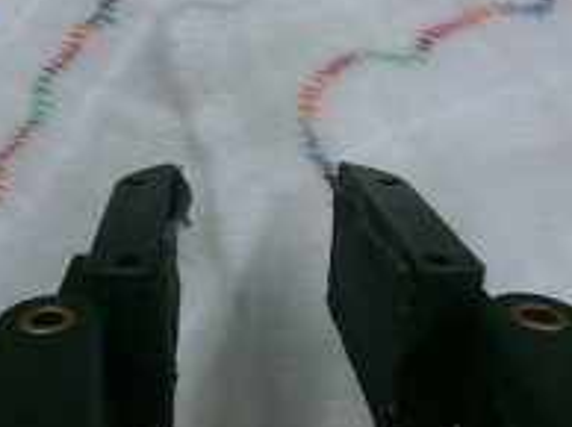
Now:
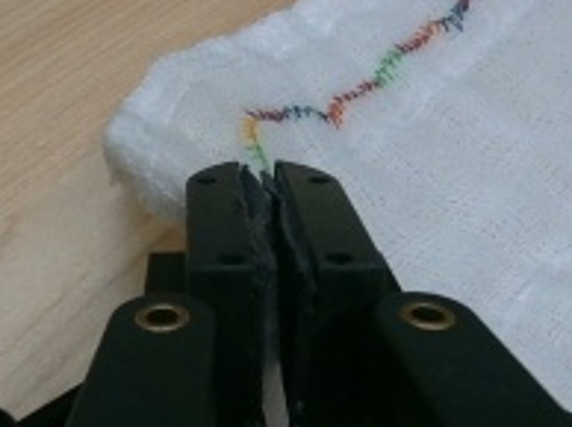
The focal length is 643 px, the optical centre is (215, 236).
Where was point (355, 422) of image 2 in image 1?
on the gripper
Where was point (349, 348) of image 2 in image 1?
on the gripper
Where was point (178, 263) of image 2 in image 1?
on the gripper
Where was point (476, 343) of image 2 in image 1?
on the gripper
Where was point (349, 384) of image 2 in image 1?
on the gripper
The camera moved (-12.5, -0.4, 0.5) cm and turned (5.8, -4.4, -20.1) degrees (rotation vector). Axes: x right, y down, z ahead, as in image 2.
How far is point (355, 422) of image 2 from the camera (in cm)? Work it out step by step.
Match in image 1: it moves with the camera, so can't triangulate
Depth by eye ≈ 8.6 cm
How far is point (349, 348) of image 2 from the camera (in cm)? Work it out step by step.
Match in image 1: it moves with the camera, so can't triangulate
Depth by eye ≈ 8.4 cm
